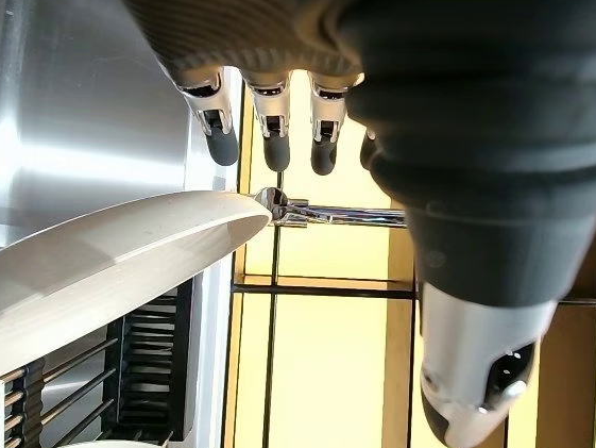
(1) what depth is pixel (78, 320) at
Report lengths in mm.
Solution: 243
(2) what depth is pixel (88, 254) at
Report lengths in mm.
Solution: 124
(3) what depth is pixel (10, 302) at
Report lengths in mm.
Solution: 115
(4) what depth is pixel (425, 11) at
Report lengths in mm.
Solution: 46
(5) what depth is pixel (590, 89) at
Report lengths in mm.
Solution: 45
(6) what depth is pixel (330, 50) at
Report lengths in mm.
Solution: 64
